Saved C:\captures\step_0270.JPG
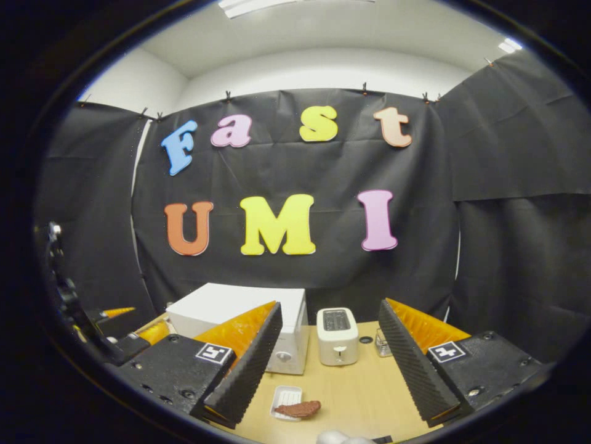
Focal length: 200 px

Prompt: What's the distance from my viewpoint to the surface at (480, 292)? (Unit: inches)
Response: 20.5

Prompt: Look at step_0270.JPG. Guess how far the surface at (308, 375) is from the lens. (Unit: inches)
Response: 17.4

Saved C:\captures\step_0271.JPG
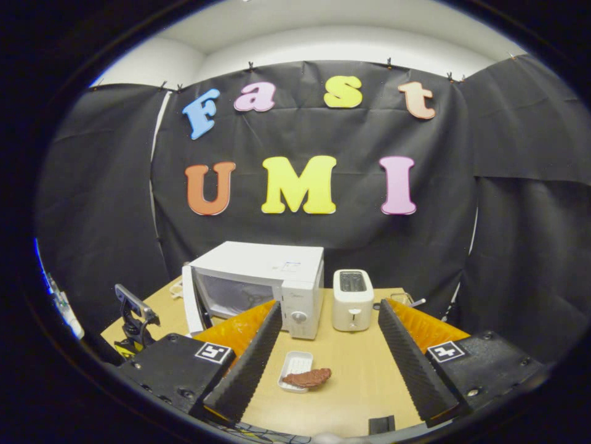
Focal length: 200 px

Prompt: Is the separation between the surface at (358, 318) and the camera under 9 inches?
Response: nope

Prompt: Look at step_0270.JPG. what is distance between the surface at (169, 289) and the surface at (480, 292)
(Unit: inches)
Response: 62.9

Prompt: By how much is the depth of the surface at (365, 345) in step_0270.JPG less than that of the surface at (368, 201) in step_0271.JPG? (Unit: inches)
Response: 11.2

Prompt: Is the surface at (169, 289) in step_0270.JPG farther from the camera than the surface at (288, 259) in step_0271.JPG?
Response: yep

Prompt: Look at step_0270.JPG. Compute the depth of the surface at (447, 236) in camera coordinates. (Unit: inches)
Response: 29.5

